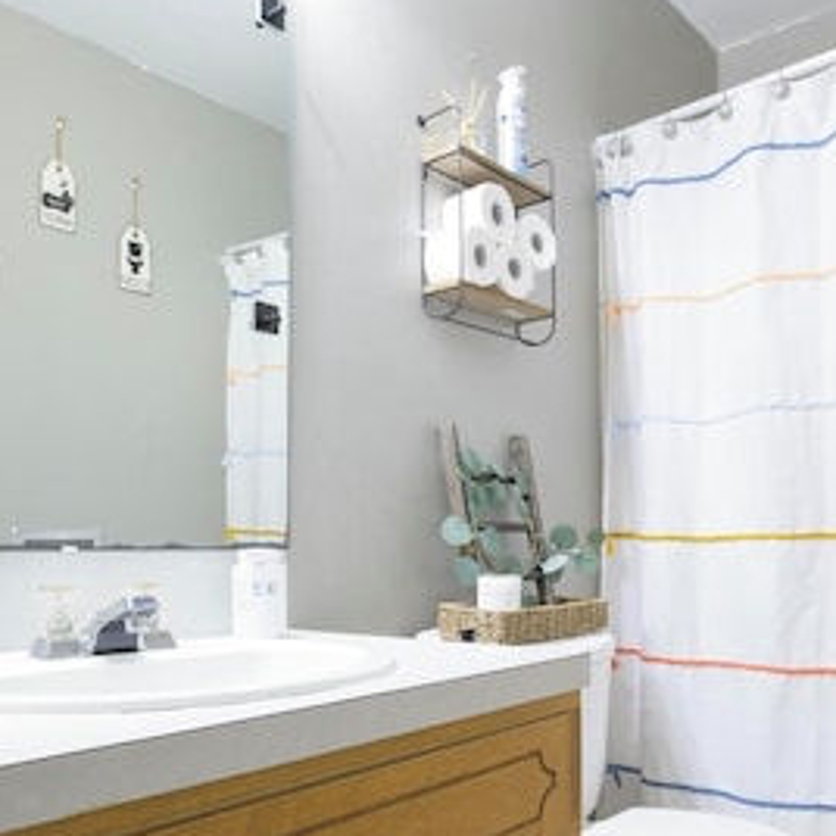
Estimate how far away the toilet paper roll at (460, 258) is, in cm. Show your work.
Edges: (422, 253), (509, 253)
True span ≈ 16.0 cm
Span in the image = 509 − 422 = 87 px
Focal length ≈ 840 px
Depth = focal length × true span / span in the image = 840 × 16.0 / 87 = 154.5 cm
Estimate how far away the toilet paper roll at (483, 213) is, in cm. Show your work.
Edges: (440, 212), (517, 212)
True span ≈ 14.3 cm
Span in the image = 517 − 440 = 77 px
Depth = focal length × true span / span in the image = 840 × 14.3 / 77 = 156.0 cm
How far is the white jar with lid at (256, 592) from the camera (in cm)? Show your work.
Edges: (259, 547), (259, 638)
True span ≈ 13.2 cm
Span in the image = 638 − 547 = 91 px
Depth = focal length × true span / span in the image = 840 × 13.2 / 91 = 121.8 cm
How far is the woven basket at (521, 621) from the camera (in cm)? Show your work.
Edges: (436, 624), (607, 620)
True span ≈ 29.5 cm
Span in the image = √((607 − 436)² + (624 − 620)²) = 171 px
Depth = focal length × true span / span in the image = 840 × 29.5 / 171 = 144.9 cm
